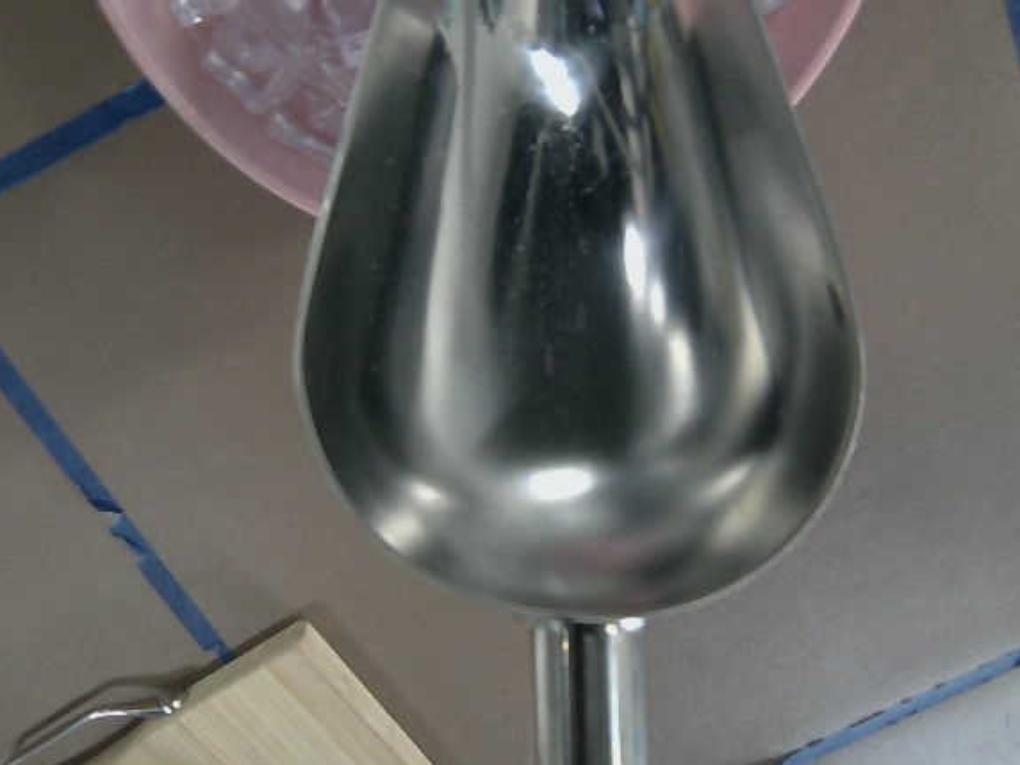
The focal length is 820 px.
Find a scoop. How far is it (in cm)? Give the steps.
Position in the image: (580, 352)
Edge pixels: (314, 427), (853, 427)
Size in pixels = 853 - 314 = 539 px
True size ≈ 8.8 cm
Depth = focal length · true size / size in pixels = 820 · 8.8 / 539 = 13.4 cm
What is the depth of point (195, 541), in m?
0.343
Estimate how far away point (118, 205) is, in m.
0.296
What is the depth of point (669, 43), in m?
0.131
